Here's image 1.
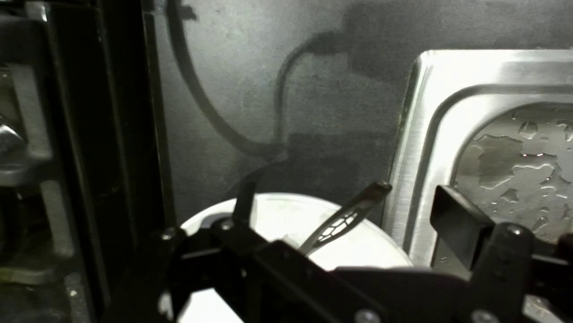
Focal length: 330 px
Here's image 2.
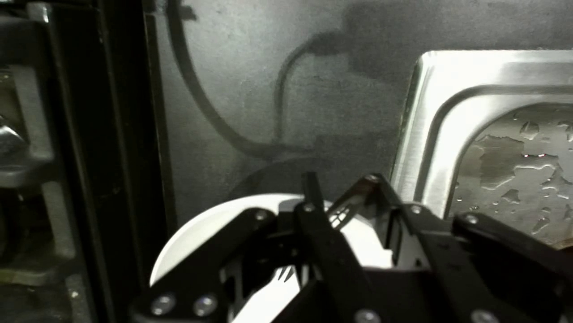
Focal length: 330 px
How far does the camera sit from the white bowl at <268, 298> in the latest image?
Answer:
0.276 m
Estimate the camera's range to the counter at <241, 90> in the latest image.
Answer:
0.235 m
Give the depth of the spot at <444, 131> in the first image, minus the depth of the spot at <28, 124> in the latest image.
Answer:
0.064 m
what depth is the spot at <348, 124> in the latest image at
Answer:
0.238 m
